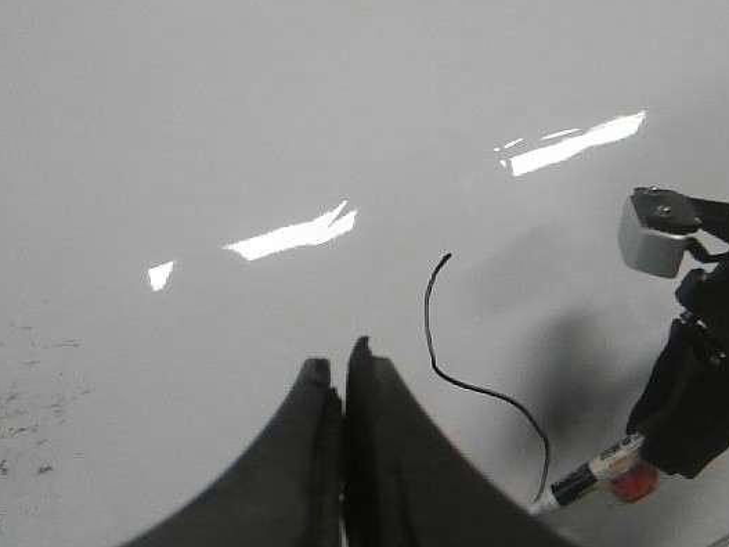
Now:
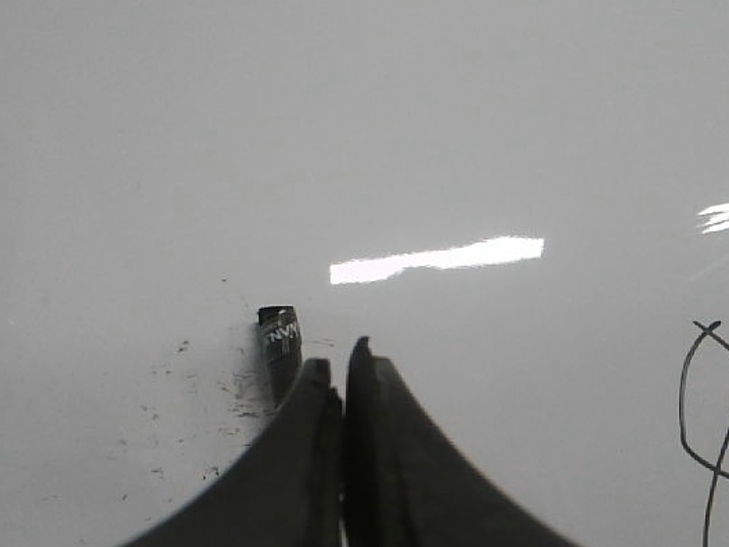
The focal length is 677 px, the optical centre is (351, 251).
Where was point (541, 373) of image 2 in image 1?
[300, 330]
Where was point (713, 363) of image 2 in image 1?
[450, 292]
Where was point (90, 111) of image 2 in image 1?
out of view
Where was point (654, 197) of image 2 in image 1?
[378, 148]
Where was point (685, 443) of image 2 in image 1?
[436, 368]
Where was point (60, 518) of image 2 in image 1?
out of view
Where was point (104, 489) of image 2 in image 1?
out of view
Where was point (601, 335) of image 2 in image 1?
[349, 285]
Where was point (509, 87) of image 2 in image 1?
[225, 57]
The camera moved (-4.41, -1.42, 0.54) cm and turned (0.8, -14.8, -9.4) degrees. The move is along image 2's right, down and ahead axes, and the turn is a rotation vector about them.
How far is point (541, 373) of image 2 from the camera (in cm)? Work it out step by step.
In image 1: (300, 330)
Lens distortion: small
With the camera's turn undone = (300, 330) rotated by (-0.8, 14.8, 9.4) degrees = (462, 346)
Parallax in x = 462 − 541 = -79 px
Pixels from centre = 462 − 351 = 111 px
Depth = (focal length × move right − pixels from centre × move ahead) / parallax = (677 × (-4.41) − 111 × 0.54) / (-79) = (-2985.57 − 59.94) / (-79) = -3045.51 / (-79) = 38.6 cm
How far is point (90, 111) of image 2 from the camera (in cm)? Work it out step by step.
In image 1: out of view, so can't triangulate
Estimated depth ≈ 37.6 cm
